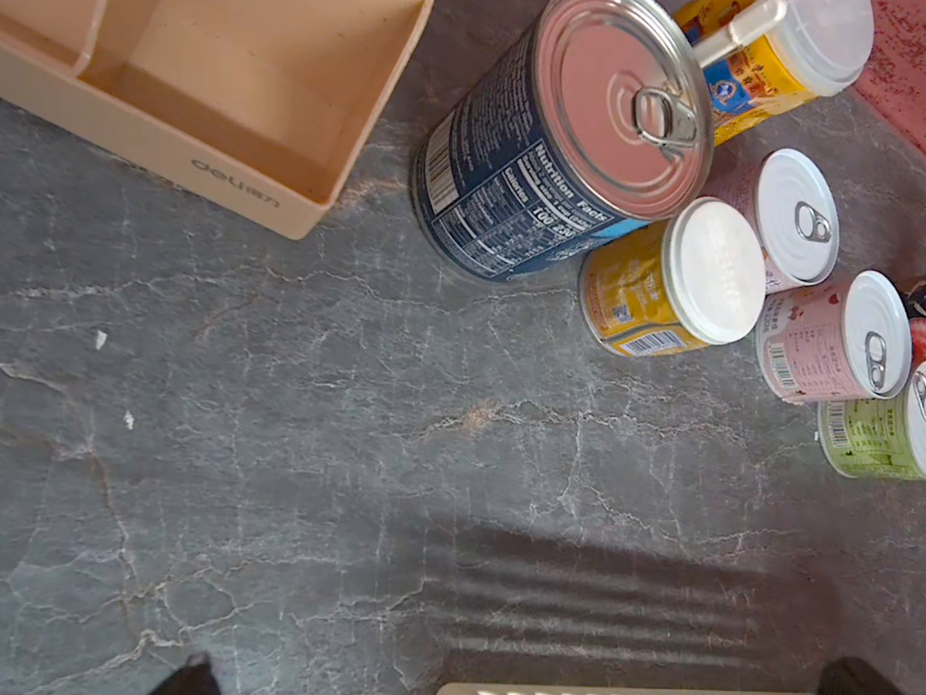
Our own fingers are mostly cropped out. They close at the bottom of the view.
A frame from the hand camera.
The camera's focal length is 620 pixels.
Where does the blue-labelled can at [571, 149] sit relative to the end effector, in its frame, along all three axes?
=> Right by 1.8 cm; up by 4.7 cm; forward by 15.3 cm
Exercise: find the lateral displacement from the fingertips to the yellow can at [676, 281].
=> Right by 7.2 cm
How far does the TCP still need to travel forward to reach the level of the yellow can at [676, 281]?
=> About 20.4 cm
